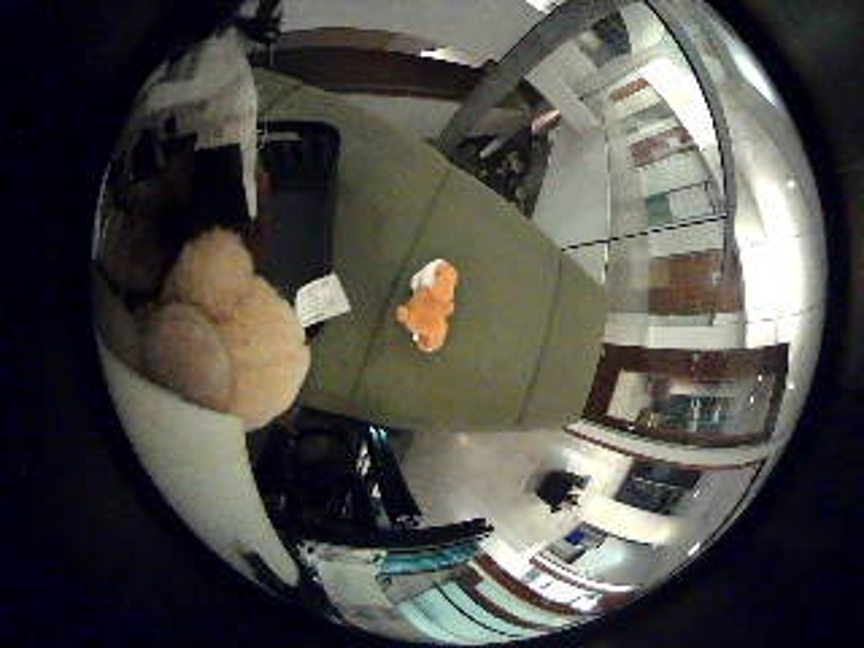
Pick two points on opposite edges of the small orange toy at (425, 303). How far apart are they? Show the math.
Actual span ≈ 9.9 cm
Opposite edges: (408, 298), (452, 311)
Span in the image = √((452 - 408)² + (311 - 298)²) = 46 px
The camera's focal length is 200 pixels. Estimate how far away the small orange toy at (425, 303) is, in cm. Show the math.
Distance from the camera = focal length × actual span / span in the image = 200 × 9.9 / 46 = 43.0 cm
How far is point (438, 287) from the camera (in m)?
0.412
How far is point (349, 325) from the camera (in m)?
0.401
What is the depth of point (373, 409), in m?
0.406
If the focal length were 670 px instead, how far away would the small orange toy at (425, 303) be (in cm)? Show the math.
Distance from the camera = focal length × actual span / span in the image = 670 × 9.9 / 46 = 144.2 cm
